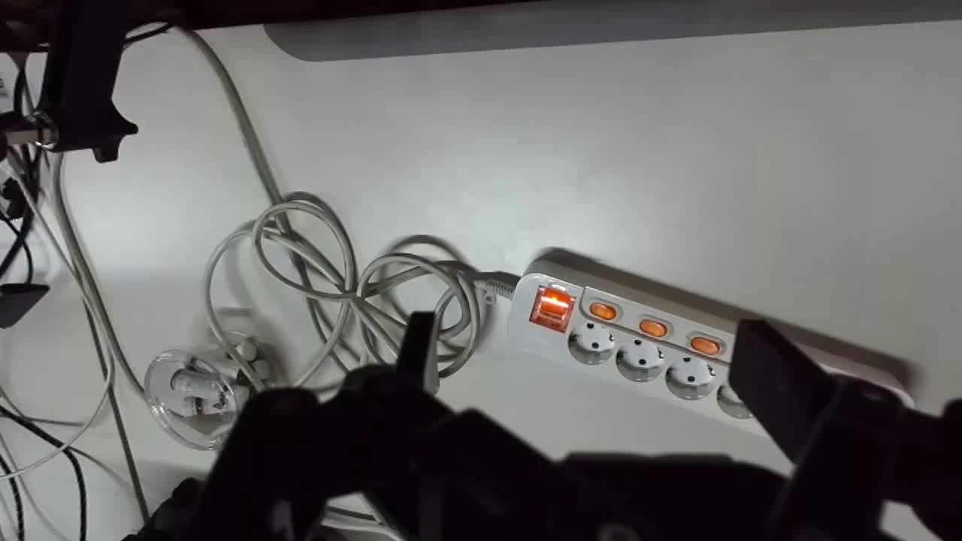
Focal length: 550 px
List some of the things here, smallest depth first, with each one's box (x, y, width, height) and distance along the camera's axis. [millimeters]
white power strip: [508, 252, 405, 182], 465 mm
white cable: [203, 198, 277, 188], 562 mm
white cable: [174, 27, 185, 345], 593 mm
white power strip: [0, 55, 19, 58], 594 mm
black cable: [0, 55, 41, 228], 633 mm
white cable: [52, 154, 95, 249], 659 mm

